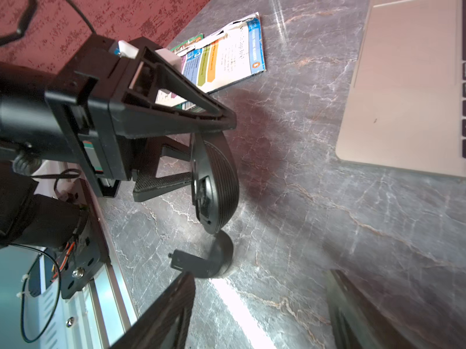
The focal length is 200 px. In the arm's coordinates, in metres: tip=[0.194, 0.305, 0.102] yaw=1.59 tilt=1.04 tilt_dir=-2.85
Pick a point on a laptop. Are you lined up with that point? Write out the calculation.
Laptop: pixel (442, 112)
Going straight down, the gripper lands at: (302, 286)
Gap right in the picture ~ 0.139 m
Gap up in the picture ~ 0.126 m
Picture right, in the arm's axes = (cos(yaw), sin(yaw)) = (cos(1.59), sin(1.59)) = (-0.019, 1.000)
Picture up, in the arm's axes = (-sin(yaw), cos(yaw)) = (-1.000, -0.019)
Move = gap right * picture right + gap up * picture up = 0.139 * (-0.019, 1.000) + 0.126 * (-1.000, -0.019) = (-0.129, 0.137) m
New position = tip + move = (0.194, 0.305) + (-0.129, 0.137) = (0.065, 0.442) m
Length of the move = sqrt((-0.129)**2 + 0.137**2) = 0.188 m
Lined up (within 0.02 m)? 0.188 >= 0.02, so no
